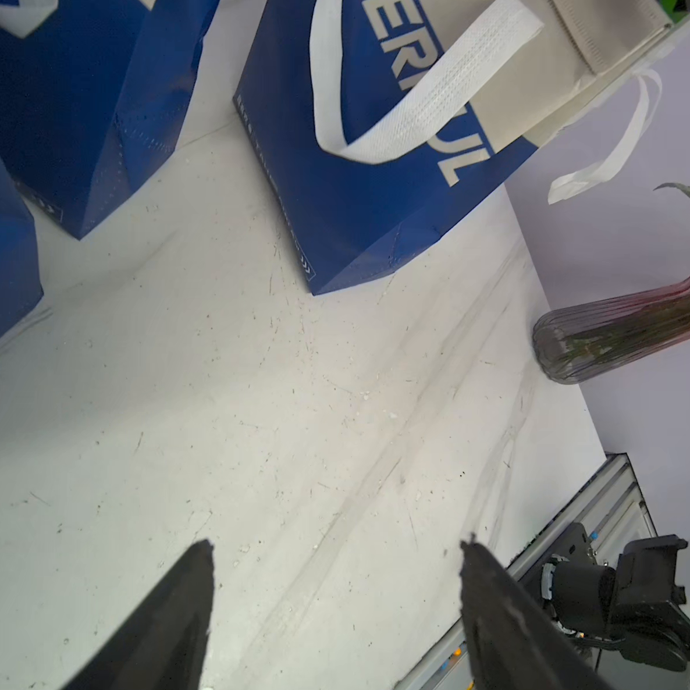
How far away is the white handle located at <508, 22> from the hand's fingertips (meters)?

0.245 meters.

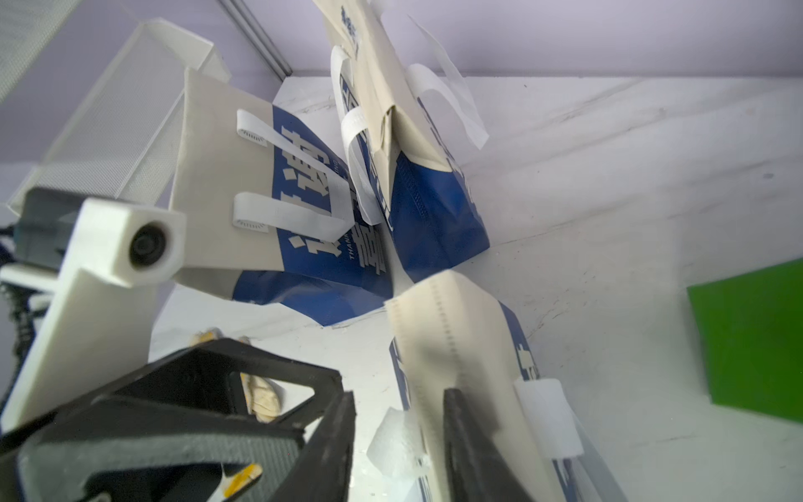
How far away is the white handle located at <282, 215> from the hand's fingertips (meters)?

0.201 meters.

